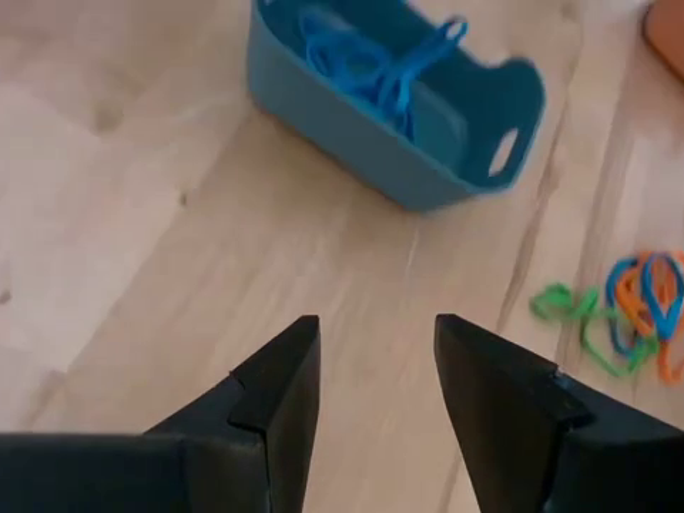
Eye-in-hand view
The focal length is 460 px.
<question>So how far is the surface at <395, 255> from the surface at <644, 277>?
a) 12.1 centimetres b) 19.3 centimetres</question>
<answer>b)</answer>
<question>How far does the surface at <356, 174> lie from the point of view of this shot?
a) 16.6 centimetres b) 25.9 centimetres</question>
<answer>b)</answer>
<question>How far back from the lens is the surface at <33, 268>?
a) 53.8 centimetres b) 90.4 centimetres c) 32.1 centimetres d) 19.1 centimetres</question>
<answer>d)</answer>
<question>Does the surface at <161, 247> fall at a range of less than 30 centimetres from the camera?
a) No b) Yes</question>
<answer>b)</answer>
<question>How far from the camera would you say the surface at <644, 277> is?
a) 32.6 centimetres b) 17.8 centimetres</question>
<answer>a)</answer>
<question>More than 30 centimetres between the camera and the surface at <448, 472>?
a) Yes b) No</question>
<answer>b)</answer>
